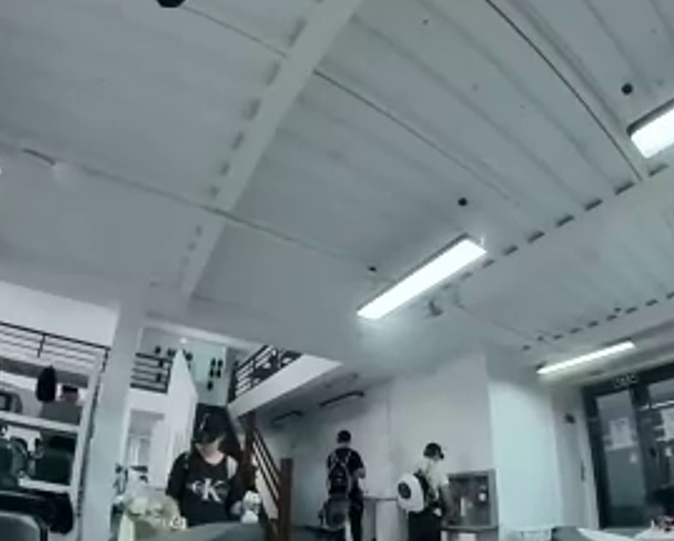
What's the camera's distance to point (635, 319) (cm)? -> 340.3 cm
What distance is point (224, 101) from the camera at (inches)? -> 78.0 in
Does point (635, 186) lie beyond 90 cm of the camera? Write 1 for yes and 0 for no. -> 1
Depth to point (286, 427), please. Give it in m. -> 6.768 m
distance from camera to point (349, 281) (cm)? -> 347.4 cm
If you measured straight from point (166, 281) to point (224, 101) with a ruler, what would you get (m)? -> 2.191 m
